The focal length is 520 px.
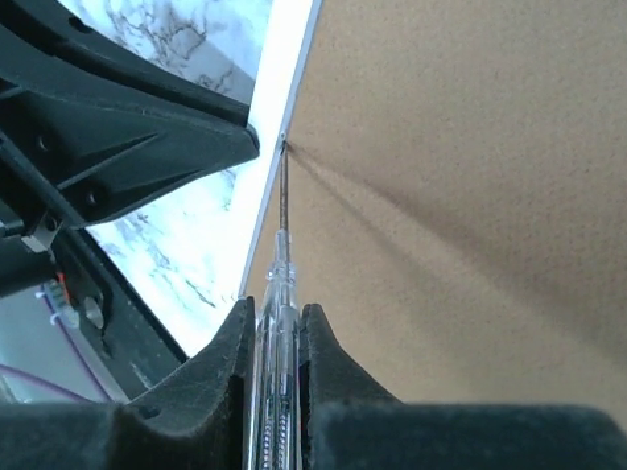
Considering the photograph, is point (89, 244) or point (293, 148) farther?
point (89, 244)

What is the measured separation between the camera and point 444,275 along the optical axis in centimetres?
17.6

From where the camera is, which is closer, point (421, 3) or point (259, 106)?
point (421, 3)

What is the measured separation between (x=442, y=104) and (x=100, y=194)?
14.4 centimetres

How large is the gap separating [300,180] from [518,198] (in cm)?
8.8

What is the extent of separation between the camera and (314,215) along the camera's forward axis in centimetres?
20.9

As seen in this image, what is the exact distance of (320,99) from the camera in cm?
18.8

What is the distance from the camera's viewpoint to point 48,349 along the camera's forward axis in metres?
0.655

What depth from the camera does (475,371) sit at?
0.589 ft

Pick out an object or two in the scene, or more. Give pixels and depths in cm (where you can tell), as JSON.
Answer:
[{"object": "clear-handled screwdriver", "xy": [277, 320]}, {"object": "board", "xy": [512, 122], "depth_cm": 14.4}]

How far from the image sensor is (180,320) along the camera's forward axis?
371 millimetres

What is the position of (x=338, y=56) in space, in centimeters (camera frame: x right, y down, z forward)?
(0.8, -6.0, 17.6)

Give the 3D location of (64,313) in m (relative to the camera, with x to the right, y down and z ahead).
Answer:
(-0.271, 0.086, 0.554)

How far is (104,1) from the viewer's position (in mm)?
303

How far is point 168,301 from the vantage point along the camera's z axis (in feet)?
1.224

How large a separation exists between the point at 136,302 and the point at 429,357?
0.297m

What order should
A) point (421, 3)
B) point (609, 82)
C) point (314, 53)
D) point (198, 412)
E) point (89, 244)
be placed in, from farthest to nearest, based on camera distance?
point (89, 244), point (314, 53), point (421, 3), point (609, 82), point (198, 412)

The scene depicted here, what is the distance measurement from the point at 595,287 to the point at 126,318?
38.5 centimetres
